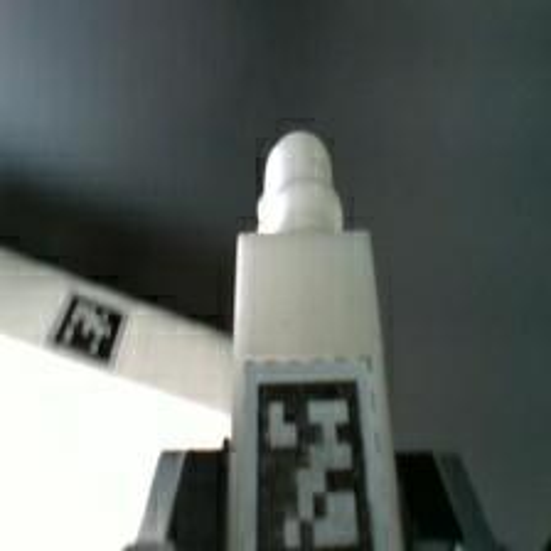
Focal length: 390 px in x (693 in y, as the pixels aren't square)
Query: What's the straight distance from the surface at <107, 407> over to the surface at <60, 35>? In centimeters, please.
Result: 9.1 centimeters
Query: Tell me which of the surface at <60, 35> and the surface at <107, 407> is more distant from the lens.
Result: the surface at <107, 407>
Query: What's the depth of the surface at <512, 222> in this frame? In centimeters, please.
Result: 17.2 centimeters
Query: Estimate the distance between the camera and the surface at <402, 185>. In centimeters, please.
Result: 16.4 centimeters
